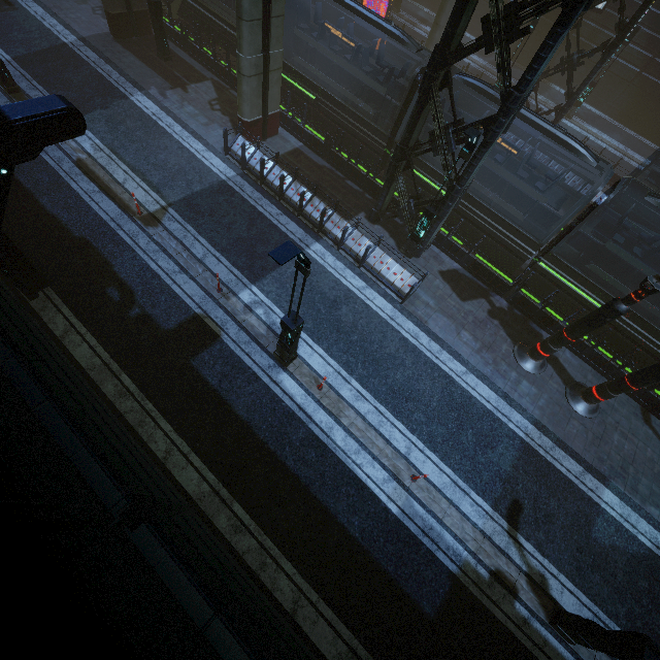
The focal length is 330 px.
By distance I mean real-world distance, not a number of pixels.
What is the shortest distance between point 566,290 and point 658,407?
559cm

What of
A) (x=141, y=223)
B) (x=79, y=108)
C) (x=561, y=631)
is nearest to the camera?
(x=561, y=631)

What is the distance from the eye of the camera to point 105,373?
9.75 metres

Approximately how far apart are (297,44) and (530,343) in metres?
19.1

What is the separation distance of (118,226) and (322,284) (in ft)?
26.0

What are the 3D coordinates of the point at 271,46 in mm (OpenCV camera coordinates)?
(-2381, -11567, 13484)

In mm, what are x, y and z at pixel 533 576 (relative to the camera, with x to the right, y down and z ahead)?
(5844, 7087, 9469)

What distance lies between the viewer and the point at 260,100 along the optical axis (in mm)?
14789

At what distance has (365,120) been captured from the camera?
15.5 m

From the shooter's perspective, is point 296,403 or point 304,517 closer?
point 304,517

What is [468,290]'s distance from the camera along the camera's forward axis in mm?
14422

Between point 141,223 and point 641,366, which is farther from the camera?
point 641,366

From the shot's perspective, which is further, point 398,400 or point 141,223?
point 141,223

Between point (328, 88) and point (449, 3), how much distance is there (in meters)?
10.9

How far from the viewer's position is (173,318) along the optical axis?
1102 centimetres

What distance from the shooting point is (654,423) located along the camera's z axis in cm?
1297

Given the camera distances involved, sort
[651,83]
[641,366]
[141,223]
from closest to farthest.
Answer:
[141,223]
[641,366]
[651,83]

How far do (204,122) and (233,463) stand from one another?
16089mm

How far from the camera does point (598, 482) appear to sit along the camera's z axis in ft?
37.0

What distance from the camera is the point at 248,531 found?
8586mm

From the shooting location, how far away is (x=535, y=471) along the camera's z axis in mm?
10992

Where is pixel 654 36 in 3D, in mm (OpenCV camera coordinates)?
(23019, -20824, 23422)

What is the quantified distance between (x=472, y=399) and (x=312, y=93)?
53.5 ft
